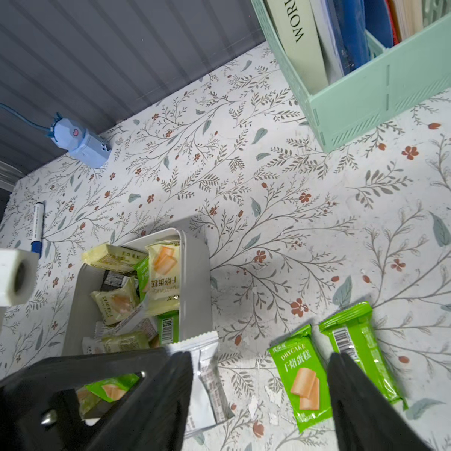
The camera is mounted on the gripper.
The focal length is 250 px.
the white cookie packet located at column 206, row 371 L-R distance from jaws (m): 0.038 left
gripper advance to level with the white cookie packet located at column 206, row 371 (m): 0.047
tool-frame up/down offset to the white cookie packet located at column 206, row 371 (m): 0.073 down
